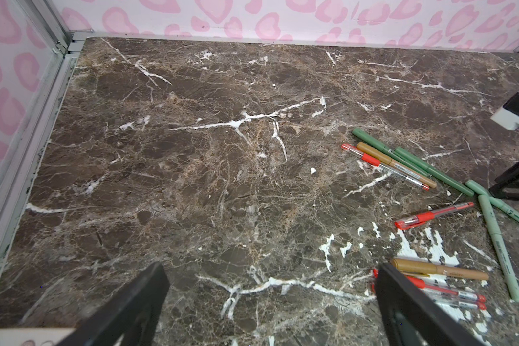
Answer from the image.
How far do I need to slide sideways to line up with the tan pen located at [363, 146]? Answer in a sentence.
The lateral offset of the tan pen located at [363, 146] from the gripper fingertips is 15.6 centimeters right.
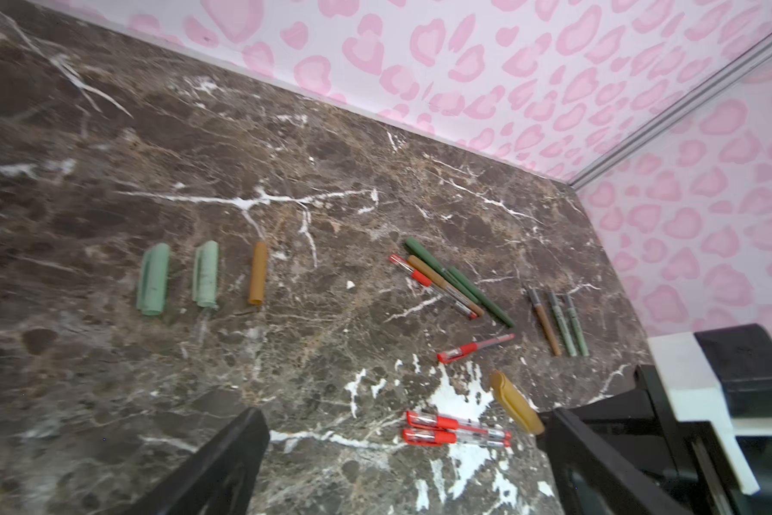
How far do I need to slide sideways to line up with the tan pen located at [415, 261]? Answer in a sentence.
The lateral offset of the tan pen located at [415, 261] from the gripper fingertips is 1.5 centimeters right.
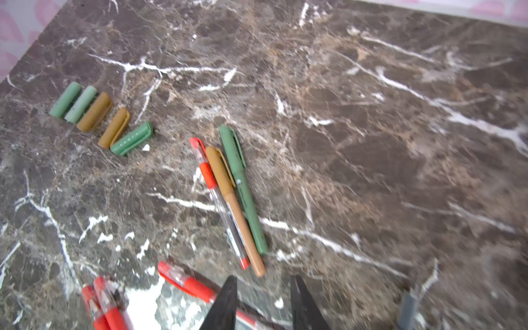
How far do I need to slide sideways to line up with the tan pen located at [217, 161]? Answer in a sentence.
The lateral offset of the tan pen located at [217, 161] from the gripper fingertips is 5.6 centimeters left.
